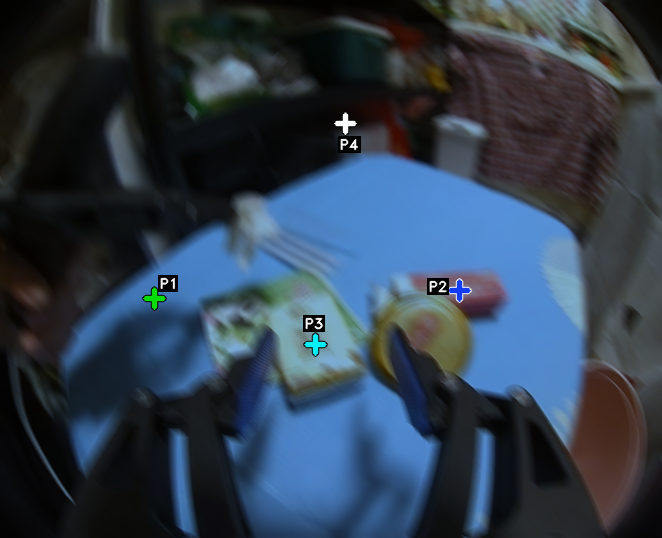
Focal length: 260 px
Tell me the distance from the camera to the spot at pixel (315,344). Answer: Maybe 16.4 cm.
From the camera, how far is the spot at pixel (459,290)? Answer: About 19.8 cm from the camera.
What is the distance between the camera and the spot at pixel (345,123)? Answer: That's 60.4 cm.
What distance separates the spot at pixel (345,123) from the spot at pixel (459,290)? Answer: 58.5 cm or so.
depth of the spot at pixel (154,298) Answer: Depth: 23.5 cm.
